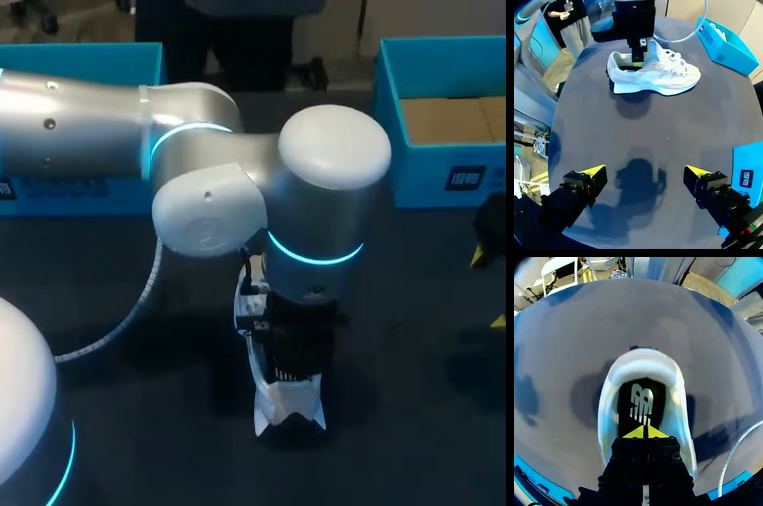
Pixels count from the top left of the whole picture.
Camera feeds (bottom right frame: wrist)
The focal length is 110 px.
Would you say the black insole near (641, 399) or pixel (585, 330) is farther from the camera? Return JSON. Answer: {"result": "pixel (585, 330)"}
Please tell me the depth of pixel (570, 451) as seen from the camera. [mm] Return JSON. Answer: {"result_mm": 171}
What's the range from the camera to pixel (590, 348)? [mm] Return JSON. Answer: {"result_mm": 178}
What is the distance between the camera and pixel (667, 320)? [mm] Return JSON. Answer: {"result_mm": 183}
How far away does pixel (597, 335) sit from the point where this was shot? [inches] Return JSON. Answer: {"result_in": 7.0}
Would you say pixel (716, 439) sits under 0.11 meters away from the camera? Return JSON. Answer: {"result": false}
